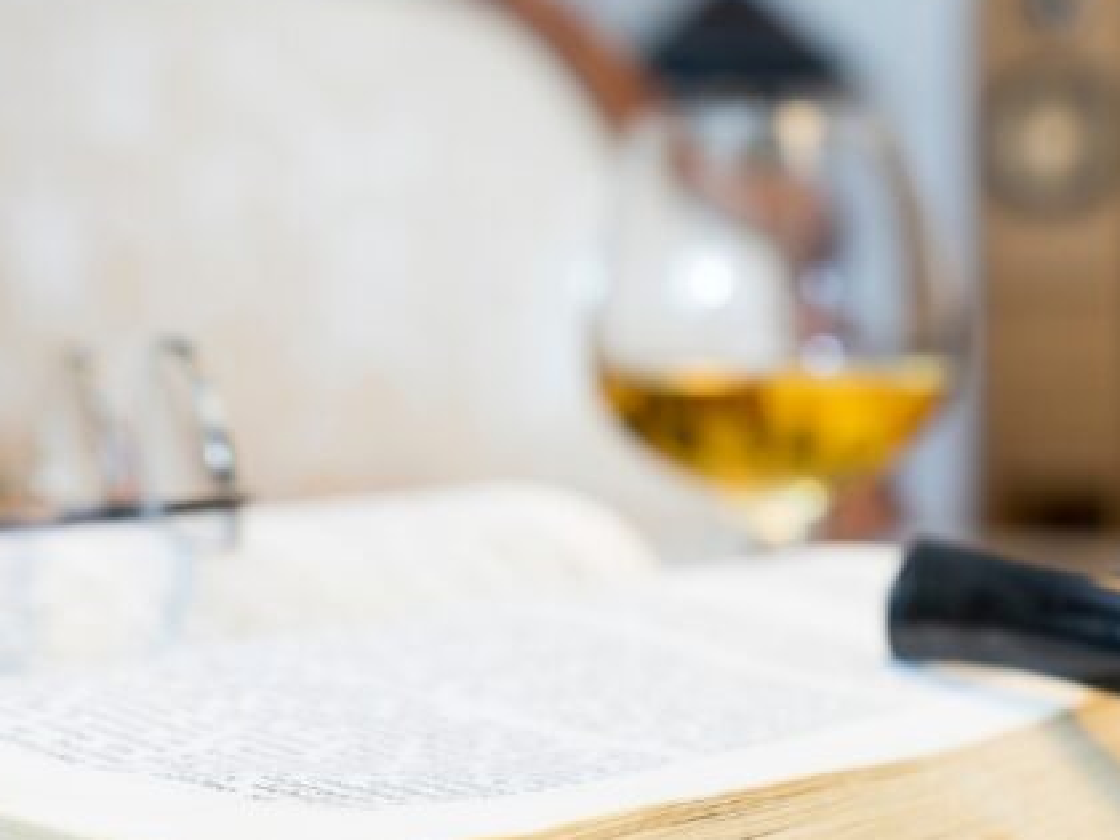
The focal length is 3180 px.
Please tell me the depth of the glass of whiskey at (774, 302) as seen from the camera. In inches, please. 27.3
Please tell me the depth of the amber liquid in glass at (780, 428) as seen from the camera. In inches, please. 25.9
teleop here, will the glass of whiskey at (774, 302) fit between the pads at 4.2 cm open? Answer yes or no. no
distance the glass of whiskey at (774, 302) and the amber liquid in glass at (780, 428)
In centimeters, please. 4.7
